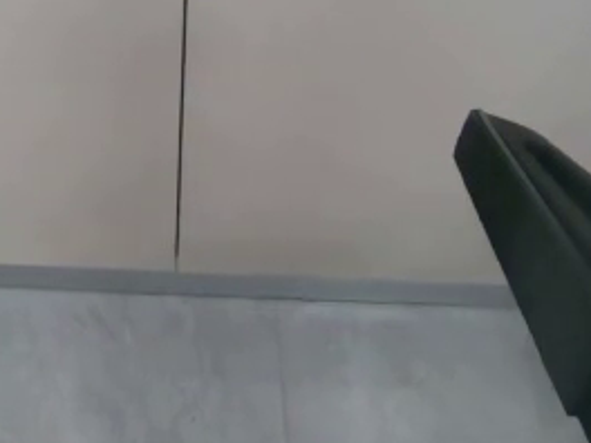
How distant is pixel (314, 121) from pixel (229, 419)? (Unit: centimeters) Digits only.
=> 38.3
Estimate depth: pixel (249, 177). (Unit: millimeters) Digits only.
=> 724
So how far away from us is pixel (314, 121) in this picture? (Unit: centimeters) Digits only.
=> 67.5
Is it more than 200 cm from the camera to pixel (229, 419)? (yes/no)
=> no
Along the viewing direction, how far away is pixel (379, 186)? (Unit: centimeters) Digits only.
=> 75.3
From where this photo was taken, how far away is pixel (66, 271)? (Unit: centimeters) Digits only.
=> 89.1
